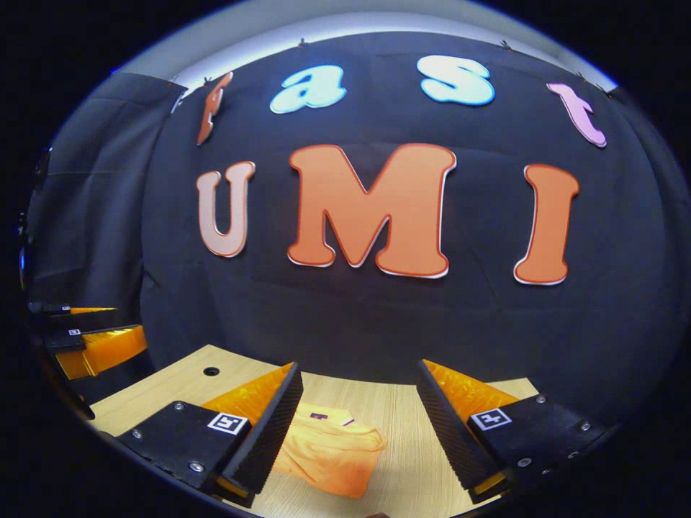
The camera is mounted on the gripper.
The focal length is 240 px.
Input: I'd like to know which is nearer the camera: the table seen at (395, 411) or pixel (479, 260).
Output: The table seen at (395, 411)
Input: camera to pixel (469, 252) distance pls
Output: About 473 mm
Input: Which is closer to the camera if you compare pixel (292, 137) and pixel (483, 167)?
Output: Pixel (483, 167)
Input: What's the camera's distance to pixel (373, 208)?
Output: About 508 mm
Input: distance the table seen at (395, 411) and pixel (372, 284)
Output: About 345 mm
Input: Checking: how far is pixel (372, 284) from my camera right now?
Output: About 545 mm
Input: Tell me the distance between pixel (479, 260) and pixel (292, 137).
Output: About 589 mm
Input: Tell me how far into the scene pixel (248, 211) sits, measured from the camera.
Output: About 605 mm
